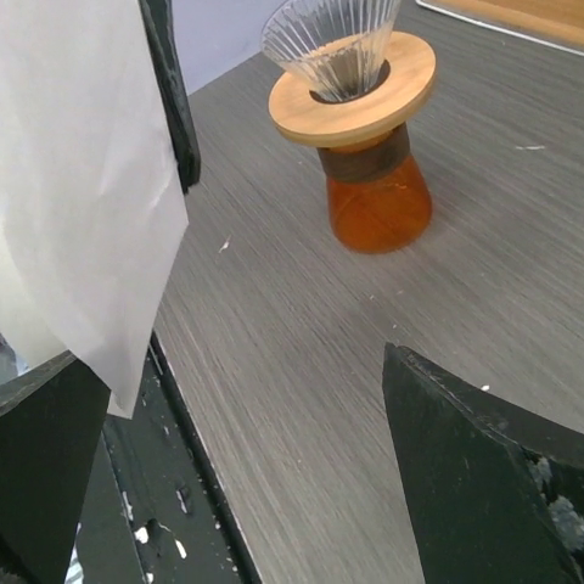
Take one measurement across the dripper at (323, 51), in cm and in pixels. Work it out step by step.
Actual size ≈ 7.8 cm
Endpoints: (263, 51), (385, 51)
Apparent size = 385 − 263 = 122 px
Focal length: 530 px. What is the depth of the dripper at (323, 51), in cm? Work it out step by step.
Depth = focal length × actual size ÷ apparent size = 530 × 7.8 ÷ 122 = 33.9 cm
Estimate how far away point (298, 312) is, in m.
0.448
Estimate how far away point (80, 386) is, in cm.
12.4
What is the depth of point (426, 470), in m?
0.111
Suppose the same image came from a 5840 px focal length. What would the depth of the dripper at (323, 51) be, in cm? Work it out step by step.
Depth = focal length × actual size ÷ apparent size = 5840 × 7.8 ÷ 122 = 373.4 cm
